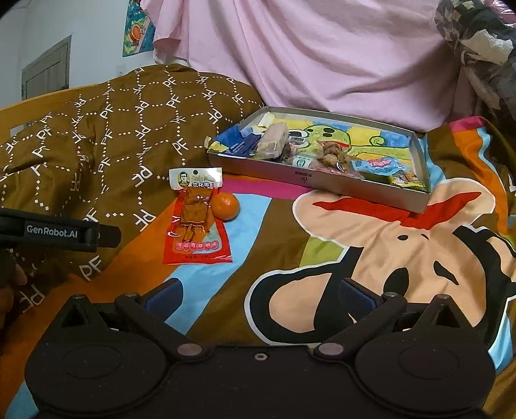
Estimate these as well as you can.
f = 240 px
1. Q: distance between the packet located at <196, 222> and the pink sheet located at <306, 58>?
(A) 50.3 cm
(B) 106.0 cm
(A) 50.3 cm
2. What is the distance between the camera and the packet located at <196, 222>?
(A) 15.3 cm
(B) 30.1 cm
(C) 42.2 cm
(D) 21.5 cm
(B) 30.1 cm
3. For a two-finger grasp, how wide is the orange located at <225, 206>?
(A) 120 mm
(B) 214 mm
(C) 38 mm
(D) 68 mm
(C) 38 mm
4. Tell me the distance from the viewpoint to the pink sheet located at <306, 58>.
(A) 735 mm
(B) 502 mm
(B) 502 mm
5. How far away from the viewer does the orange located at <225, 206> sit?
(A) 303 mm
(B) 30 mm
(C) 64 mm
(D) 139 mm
(A) 303 mm
